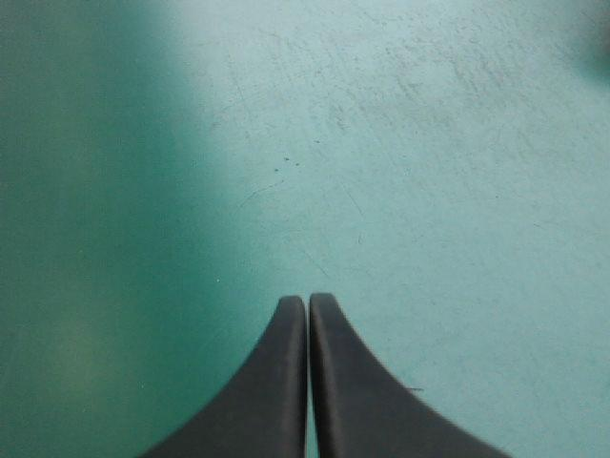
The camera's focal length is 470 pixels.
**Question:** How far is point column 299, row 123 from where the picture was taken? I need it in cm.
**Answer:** 38.9 centimeters

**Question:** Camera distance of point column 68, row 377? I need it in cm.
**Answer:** 26.4 centimeters

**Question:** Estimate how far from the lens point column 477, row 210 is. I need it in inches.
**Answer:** 12.4 inches

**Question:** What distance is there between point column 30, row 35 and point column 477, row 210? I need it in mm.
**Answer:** 500 millimeters

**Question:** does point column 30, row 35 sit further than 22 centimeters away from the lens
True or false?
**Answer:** true

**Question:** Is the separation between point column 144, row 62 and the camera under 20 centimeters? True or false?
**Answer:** false

